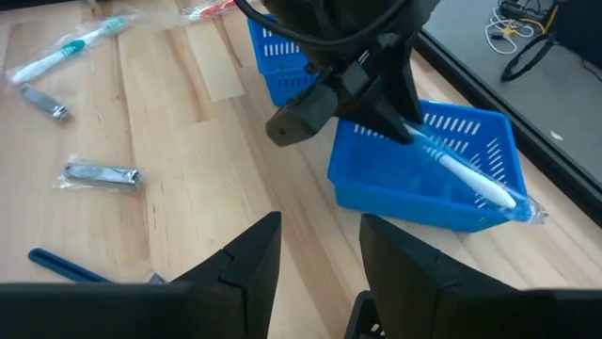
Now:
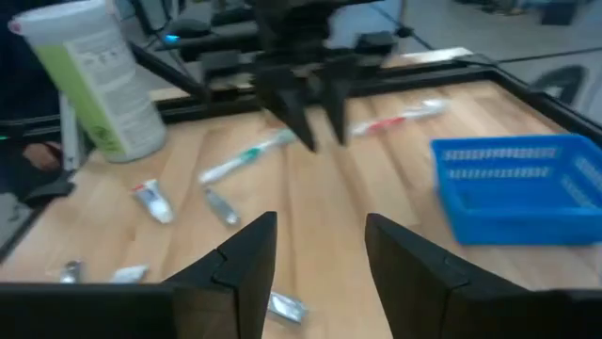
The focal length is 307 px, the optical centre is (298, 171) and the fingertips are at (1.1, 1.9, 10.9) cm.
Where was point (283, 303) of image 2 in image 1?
[117, 172]
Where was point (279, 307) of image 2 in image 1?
[112, 176]
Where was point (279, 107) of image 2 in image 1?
out of view
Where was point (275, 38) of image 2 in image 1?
out of view
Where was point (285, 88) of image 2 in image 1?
out of view
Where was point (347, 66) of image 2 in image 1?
out of view
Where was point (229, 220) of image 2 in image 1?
[57, 115]
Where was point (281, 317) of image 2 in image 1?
[114, 182]
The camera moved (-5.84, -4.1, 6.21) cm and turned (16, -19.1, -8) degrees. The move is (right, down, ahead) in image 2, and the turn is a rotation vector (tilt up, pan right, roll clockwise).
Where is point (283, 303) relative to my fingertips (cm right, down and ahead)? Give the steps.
In image 1: (117, 172)
Lens distortion: small
With the camera's turn undone = (117, 172) rotated by (-16, 19.1, 8) degrees = (229, 238)
Parallax in y = 238 - 303 = -65 px
Pixels from centre = 238 - 171 = 67 px
Depth = (focal length · move down - pixels from centre · move ahead) / parallax = (307 · (-4.1) - 67 · 6.21) / (-65) = (-1258.7 - 416.07) / (-65) = -1674.77 / (-65) = 25.8 cm
Right of the camera = (x - centre x) · depth / focal length = (283 - 298) · 25.8 / 307 = -1.3 cm
Down from the camera = (y - centre y) · depth / focal length = (303 - 171) · 25.8 / 307 = 11.1 cm
Offset = (right, down, depth) - fingertips = (-1.3, 11.1, 25.8) - (1.1, 1.9, 10.9) = (-2.4, 9.2, 14.9) cm
Between the fingers? no
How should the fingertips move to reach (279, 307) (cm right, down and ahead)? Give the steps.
In image 1: (112, 176)
Lens distortion: small
With the camera's turn undone = (112, 176) rotated by (-16, 19.1, 8) degrees = (224, 241)
Parallax in y = 241 - 307 = -66 px
Pixels from centre = 241 - 171 = 70 px
Depth = (focal length · move down - pixels from centre · move ahead) / parallax = (307 · (-4.1) - 70 · 6.21) / (-66) = (-1258.7 - 434.7) / (-66) = -1693.4 / (-66) = 25.7 cm
Right of the camera = (x - centre x) · depth / focal length = (279 - 298) · 25.7 / 307 = -1.6 cm
Down from the camera = (y - centre y) · depth / focal length = (307 - 171) · 25.7 / 307 = 11.4 cm
Offset = (right, down, depth) - fingertips = (-1.6, 11.4, 25.7) - (1.1, 1.9, 10.9) = (-2.7, 9.5, 14.8) cm
Between the fingers? no
